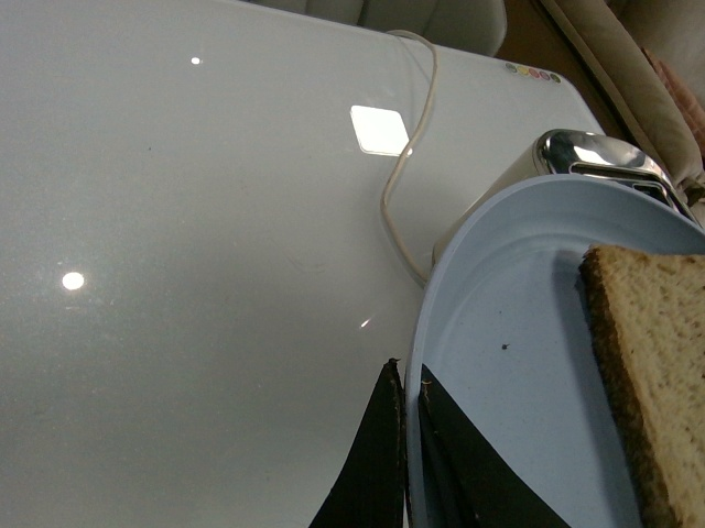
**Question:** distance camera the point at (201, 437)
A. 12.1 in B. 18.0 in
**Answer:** A

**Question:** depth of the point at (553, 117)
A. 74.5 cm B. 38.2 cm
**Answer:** A

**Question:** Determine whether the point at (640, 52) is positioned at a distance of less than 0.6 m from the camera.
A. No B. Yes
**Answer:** A

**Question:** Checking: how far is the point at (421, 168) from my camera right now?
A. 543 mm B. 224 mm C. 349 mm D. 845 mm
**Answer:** A

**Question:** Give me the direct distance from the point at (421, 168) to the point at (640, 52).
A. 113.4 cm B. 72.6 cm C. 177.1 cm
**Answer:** A

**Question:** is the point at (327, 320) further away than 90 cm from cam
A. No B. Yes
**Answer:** A

